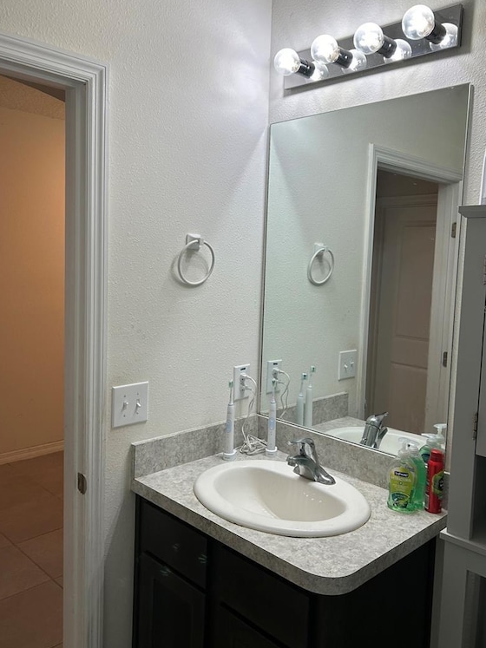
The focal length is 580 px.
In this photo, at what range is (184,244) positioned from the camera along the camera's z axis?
181cm

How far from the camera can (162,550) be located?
170 centimetres

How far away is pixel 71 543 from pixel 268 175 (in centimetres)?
135

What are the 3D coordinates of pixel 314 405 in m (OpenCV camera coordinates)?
(0.24, 0.28, 1.98)

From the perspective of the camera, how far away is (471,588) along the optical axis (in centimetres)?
140

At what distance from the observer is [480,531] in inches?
55.0

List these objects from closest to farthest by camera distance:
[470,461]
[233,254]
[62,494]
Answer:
[470,461] → [233,254] → [62,494]

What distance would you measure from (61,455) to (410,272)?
3.21 meters

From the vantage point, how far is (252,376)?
2.09 meters

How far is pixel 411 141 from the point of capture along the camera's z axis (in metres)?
1.67

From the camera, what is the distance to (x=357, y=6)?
1744 millimetres

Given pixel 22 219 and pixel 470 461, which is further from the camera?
pixel 22 219

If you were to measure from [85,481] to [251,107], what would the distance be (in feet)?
4.32

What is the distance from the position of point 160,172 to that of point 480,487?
1.23 m

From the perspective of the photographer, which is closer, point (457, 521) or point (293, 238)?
point (457, 521)

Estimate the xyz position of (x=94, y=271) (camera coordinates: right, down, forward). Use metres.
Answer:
(-0.41, -0.15, 1.60)

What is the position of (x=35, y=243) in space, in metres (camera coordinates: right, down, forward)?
(-1.39, -0.54, 3.89)

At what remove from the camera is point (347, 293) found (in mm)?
1879

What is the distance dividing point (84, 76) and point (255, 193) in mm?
704

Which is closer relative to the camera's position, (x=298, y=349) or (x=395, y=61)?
(x=395, y=61)

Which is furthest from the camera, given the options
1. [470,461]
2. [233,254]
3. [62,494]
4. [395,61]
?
[62,494]

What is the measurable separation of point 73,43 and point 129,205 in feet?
1.44

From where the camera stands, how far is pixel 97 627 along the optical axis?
5.67 ft
